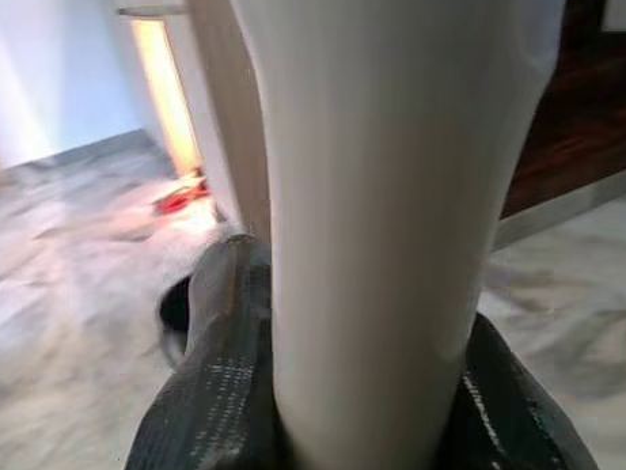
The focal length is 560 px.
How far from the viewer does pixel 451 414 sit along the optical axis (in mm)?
61

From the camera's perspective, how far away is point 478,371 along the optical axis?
0.060 metres

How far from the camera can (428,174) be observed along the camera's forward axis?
65mm

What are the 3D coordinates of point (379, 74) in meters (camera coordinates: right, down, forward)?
(0.007, -0.017, 0.059)

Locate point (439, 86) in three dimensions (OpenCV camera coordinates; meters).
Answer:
(0.013, -0.016, 0.060)

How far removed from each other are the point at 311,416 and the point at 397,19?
0.042m

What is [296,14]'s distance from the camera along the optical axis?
5.8 centimetres

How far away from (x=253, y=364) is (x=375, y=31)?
0.039 metres

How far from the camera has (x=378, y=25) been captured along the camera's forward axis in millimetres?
56

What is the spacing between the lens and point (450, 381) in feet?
0.194

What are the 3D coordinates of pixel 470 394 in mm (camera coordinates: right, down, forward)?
(17, 17, 59)

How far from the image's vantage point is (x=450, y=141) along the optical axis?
64mm

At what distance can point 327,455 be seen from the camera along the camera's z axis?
0.197 feet

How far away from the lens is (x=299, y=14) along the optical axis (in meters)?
0.058
